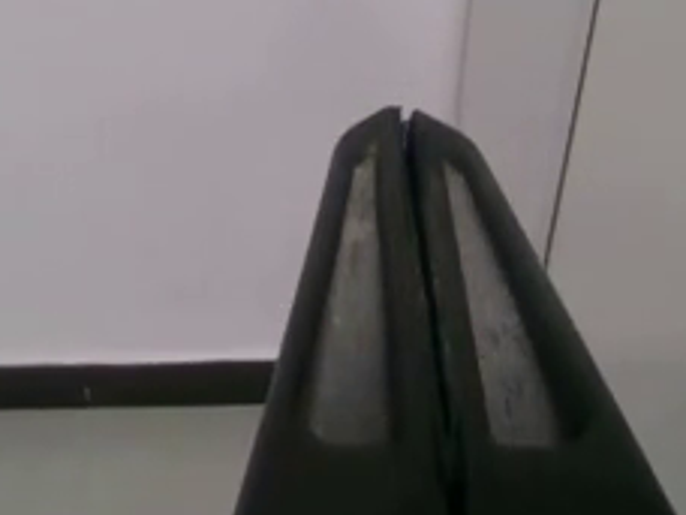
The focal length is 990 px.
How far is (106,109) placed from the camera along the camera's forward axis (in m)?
0.69

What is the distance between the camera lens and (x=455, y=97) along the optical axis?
697 millimetres

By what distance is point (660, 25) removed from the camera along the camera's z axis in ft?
1.32

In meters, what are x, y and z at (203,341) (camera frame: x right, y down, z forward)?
(-0.124, 0.072, 0.855)

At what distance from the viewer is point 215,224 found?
76.5 centimetres

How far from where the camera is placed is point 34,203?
0.74m

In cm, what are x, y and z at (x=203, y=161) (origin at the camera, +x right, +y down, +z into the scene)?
(-10.6, -7.3, 72.2)

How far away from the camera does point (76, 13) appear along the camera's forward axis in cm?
63.4

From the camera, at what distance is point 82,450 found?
2.840ft

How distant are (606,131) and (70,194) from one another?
43.9 cm

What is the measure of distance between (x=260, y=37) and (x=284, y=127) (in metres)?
0.08

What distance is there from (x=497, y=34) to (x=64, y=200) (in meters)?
0.36

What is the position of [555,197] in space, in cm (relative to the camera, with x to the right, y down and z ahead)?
(10.0, -2.9, 46.6)

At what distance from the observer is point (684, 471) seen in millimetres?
653

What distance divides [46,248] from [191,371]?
177mm

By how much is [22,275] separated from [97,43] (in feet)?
0.76

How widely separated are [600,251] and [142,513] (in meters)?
0.50

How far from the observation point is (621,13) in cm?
39.7
